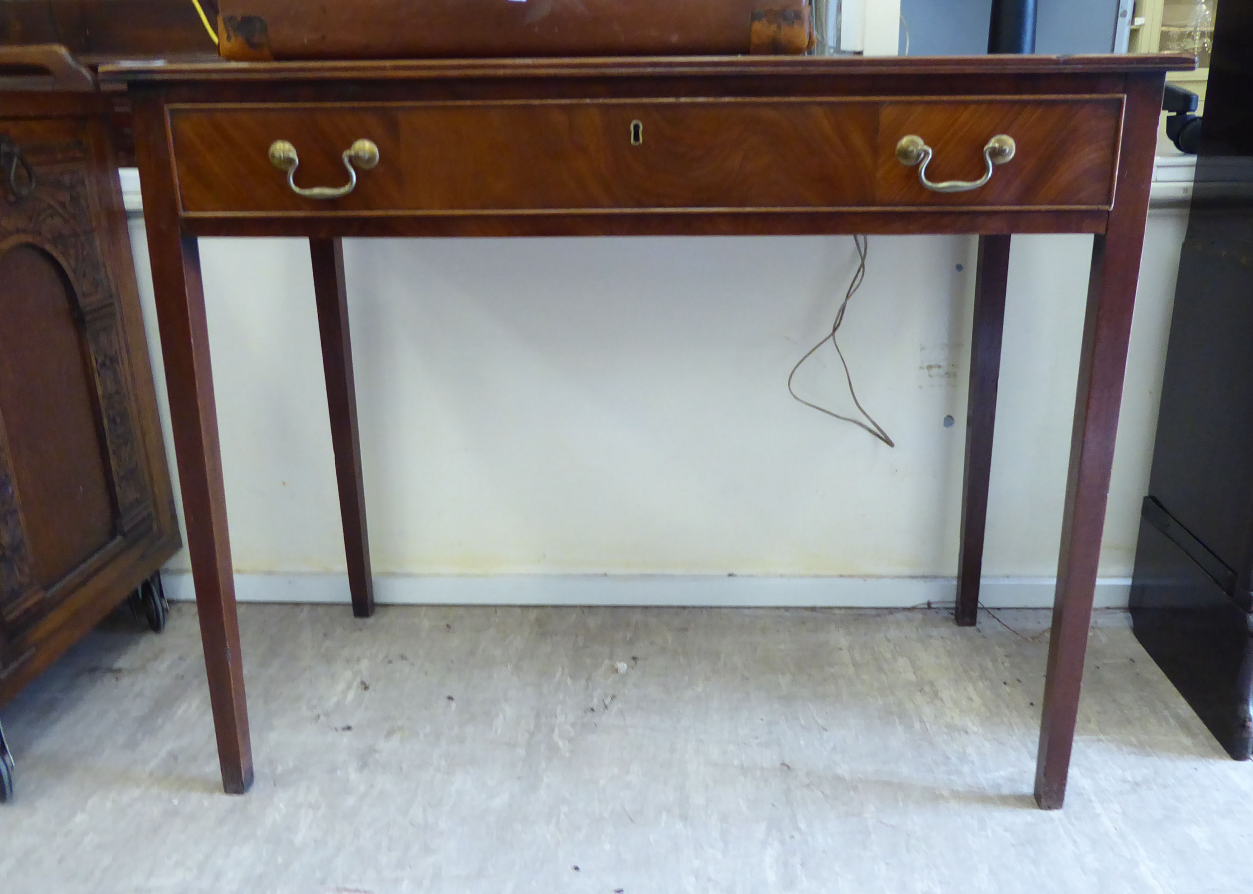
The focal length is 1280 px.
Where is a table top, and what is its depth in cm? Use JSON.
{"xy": [618, 68], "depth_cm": 113.2}
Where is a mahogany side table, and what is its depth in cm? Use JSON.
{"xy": [649, 183], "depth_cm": 117.4}
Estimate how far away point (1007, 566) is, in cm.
173.0
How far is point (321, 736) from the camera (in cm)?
146.2
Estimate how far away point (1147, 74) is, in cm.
113.5
